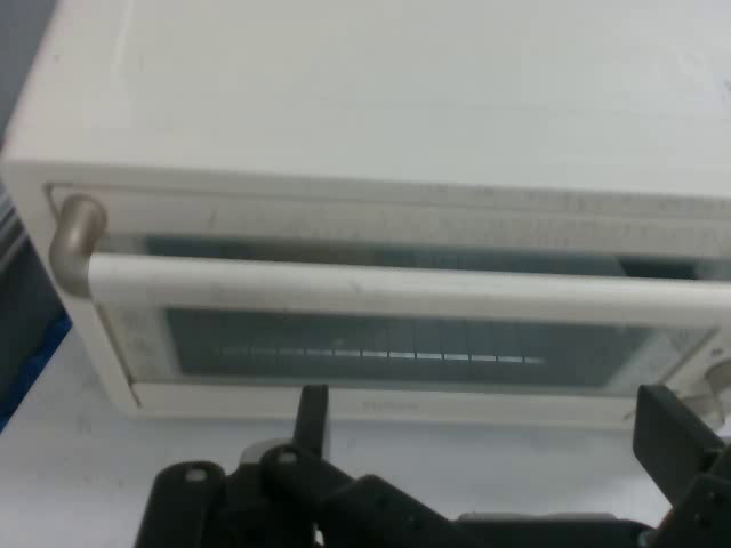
What is the distance between the camera and the handle bar seen at (400, 287)? -> Somewhere near 31.9cm.
Which is farther from the spot the photo was taken from, the spot at pixel (252, 30) or the spot at pixel (546, 498)? -> The spot at pixel (546, 498), I'd say.
How far away does the spot at pixel (56, 210) sit from the point where this was shot? -> It's 34.7cm away.
The spot at pixel (175, 145) is how far from the camera? -> It's roughly 34.1cm from the lens.
how far away is the handle bar seen at (400, 287) from the spot at pixel (175, 145) -> Just about 13.2cm.
